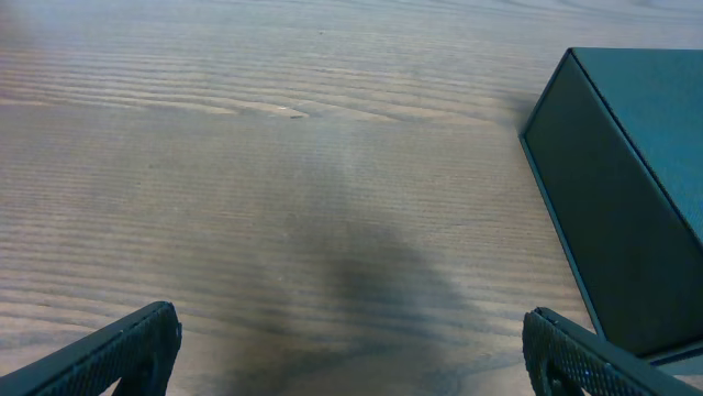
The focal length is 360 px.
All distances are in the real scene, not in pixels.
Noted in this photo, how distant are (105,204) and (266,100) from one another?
14.5cm

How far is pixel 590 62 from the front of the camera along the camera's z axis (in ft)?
0.716

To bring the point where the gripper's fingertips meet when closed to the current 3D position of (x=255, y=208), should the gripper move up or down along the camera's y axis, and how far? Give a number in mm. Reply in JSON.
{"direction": "up", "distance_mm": 27}

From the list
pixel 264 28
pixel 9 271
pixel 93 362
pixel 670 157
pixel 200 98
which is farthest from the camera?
pixel 264 28

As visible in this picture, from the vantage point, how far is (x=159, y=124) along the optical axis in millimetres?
286

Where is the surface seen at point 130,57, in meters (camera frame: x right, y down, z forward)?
(-0.214, -0.135, 0.338)

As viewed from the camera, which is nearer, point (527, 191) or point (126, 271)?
point (126, 271)

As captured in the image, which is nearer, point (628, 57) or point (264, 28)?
point (628, 57)

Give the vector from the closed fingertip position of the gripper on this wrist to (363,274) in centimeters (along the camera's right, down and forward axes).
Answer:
(0.6, 1.2, 12.1)

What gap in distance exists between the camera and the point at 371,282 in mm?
214

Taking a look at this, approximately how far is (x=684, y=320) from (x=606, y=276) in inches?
1.77

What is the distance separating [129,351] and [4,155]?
0.288m

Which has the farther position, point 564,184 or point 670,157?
point 564,184

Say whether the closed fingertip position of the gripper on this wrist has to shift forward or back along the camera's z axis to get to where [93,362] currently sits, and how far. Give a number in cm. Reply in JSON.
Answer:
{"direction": "back", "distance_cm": 2.9}

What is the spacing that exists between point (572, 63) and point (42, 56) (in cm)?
44.9

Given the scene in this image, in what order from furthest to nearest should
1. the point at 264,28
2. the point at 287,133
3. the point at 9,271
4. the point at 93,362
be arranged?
the point at 264,28 → the point at 287,133 → the point at 9,271 → the point at 93,362

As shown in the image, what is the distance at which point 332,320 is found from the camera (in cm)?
19.9

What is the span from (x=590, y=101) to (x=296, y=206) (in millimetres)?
192

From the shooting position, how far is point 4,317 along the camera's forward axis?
193 millimetres

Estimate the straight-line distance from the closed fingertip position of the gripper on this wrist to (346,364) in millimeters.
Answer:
105

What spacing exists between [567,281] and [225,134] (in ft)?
0.861

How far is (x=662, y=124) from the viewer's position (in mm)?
185

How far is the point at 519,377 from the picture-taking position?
18.5cm

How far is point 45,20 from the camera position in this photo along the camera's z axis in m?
0.371

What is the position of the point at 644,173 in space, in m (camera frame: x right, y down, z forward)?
(0.139, -0.012, 0.169)

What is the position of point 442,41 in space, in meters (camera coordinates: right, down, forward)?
(0.093, -0.167, 0.378)

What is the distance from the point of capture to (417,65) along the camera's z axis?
1.147ft
